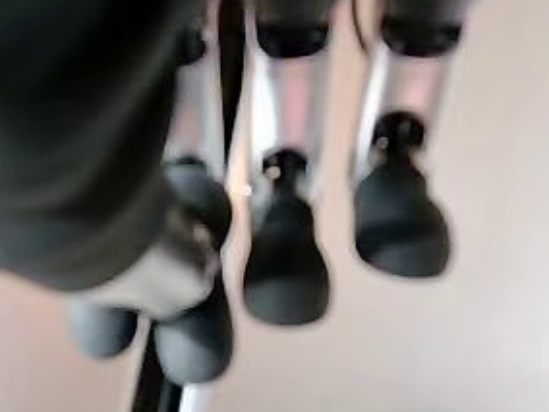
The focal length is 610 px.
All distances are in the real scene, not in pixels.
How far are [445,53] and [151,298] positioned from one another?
0.08 metres

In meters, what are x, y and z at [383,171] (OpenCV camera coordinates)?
(0.024, -0.007, 0.148)

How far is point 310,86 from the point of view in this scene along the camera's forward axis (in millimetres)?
147

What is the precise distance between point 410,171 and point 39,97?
4.21 inches

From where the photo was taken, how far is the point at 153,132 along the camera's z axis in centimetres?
6.9

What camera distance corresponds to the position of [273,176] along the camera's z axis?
0.15 m

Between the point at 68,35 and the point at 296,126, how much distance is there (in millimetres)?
99

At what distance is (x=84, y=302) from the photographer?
0.403 ft

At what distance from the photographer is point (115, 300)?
95 millimetres

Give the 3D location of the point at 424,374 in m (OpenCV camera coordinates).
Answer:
(0.146, 0.163, 0.597)

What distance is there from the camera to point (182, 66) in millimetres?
136

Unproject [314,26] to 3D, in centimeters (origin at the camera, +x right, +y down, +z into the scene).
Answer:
(0.7, -3.5, 13.6)

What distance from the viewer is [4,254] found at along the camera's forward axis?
0.07 metres

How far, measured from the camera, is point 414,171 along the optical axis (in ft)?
0.49

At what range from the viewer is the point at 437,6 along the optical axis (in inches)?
4.98

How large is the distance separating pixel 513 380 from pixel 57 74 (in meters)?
0.73
